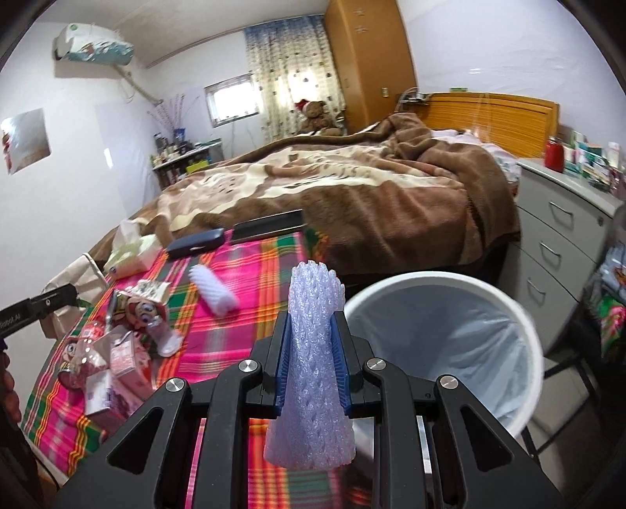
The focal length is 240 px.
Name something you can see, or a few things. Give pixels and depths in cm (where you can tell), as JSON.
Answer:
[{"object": "tissue pack", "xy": [131, 255], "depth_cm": 44.3}, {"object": "dark blue case", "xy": [196, 243], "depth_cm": 46.9}, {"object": "black flat box", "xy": [268, 227], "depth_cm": 48.4}, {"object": "lilac foam mesh fruit sleeve", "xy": [313, 352]}, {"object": "pale plastic liner", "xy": [450, 337], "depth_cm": 28.1}]

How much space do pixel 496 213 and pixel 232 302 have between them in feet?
2.56

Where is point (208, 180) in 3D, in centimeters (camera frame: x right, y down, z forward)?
(-61.7, -50.1, 137.7)

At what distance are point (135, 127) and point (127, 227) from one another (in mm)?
2273

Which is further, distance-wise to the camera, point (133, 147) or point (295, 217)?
point (133, 147)

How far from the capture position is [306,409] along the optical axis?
85mm

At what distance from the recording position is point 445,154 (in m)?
0.72

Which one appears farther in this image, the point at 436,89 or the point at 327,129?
the point at 327,129

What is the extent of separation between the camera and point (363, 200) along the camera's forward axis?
67.7cm

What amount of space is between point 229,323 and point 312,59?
9.201 feet

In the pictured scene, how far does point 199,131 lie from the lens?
7.671ft

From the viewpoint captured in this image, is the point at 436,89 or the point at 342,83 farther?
the point at 342,83

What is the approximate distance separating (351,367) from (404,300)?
24.9cm

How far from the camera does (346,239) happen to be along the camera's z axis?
0.65 meters

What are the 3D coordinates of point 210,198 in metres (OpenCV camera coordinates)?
(-0.434, -0.276, 1.008)

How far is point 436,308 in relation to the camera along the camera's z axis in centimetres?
29.0

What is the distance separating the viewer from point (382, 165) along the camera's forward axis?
3.046 feet

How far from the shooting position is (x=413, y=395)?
0.06 metres
